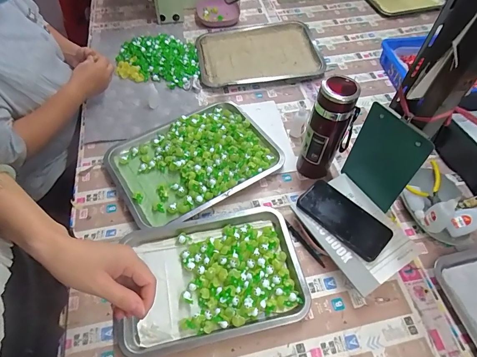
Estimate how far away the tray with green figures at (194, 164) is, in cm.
73.3
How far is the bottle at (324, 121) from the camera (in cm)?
64.4
